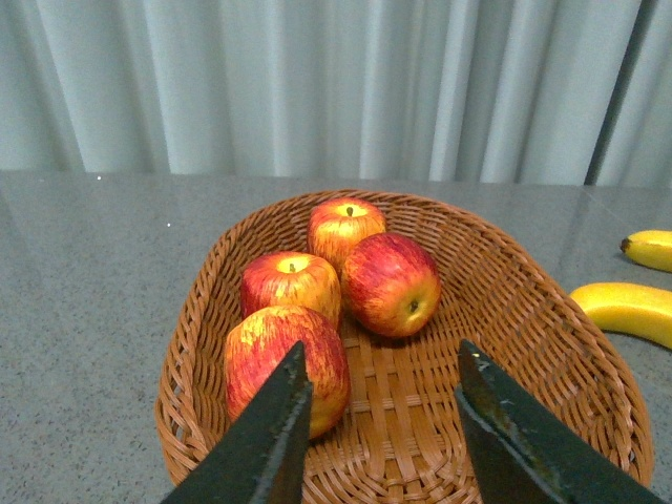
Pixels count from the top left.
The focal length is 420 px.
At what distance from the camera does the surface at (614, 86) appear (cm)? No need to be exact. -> I'd estimate 59 centimetres.
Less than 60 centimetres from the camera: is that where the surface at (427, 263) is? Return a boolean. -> true
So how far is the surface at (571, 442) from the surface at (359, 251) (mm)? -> About 239 millimetres apart.
